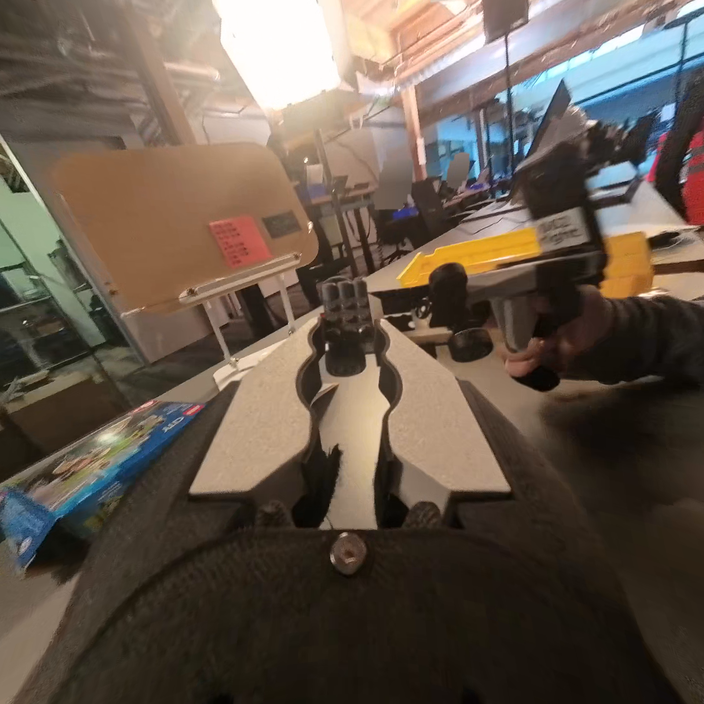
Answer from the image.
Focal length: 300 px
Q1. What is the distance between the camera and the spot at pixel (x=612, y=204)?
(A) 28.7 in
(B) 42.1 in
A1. B

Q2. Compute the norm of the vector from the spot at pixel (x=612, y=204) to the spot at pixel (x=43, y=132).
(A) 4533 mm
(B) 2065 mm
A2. A

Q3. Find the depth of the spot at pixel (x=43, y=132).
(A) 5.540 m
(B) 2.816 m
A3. B

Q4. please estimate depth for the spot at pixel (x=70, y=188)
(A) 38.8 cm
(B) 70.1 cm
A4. A

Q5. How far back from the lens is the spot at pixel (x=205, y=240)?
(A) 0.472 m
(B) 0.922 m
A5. A

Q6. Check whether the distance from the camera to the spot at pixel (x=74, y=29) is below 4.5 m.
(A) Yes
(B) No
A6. A

